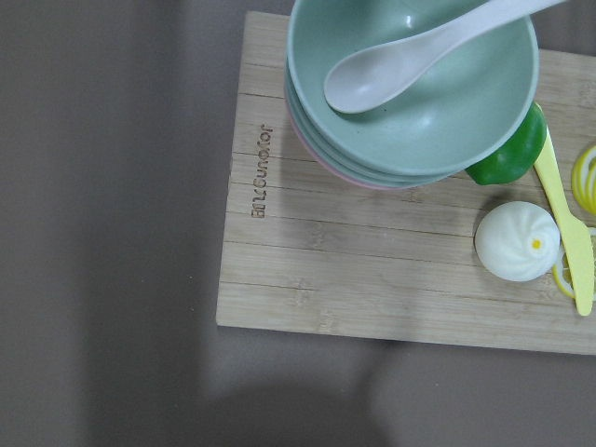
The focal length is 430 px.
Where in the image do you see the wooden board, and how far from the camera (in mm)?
(391, 252), 333 millimeters
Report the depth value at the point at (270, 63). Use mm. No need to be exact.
325 millimeters
